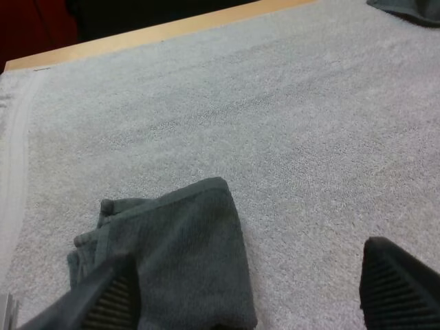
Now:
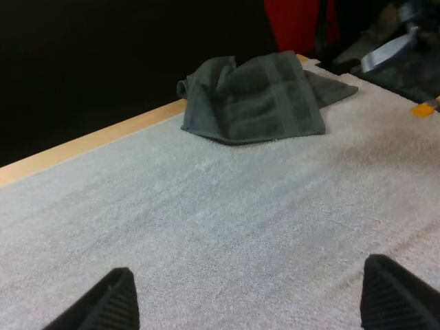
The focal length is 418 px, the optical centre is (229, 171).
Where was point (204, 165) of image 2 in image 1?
[387, 43]
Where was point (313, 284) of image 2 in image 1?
out of view
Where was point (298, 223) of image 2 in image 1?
out of view
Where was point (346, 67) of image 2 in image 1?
out of view
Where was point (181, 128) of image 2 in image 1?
[367, 2]
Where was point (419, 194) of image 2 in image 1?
out of view
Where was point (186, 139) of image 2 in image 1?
[371, 14]
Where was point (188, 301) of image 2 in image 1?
[341, 173]
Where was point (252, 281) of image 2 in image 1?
[424, 169]
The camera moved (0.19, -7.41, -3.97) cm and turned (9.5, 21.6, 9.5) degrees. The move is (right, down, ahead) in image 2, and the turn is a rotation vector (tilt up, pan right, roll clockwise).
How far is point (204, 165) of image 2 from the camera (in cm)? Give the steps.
Same point in image 1: (387, 43)
Lens distortion: small
Corrected for the turn = (387, 43) rotated by (-9.5, -21.6, -9.5) degrees = (205, 112)
Parallax in y = 112 - 165 = -53 px
Pixels from centre = 112 - 171 = -59 px
Depth = (focal length * move down - pixels from centre * move ahead) / parallax = (418 * (-7.41) - (-59) * (-3.97)) / (-53) = (-3097.38 - 234.23) / (-53) = -3331.61 / (-53) = 62.9 cm
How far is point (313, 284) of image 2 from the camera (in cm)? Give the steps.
Same point in image 1: out of view, so can't triangulate
Depth by eye ≈ 45.3 cm
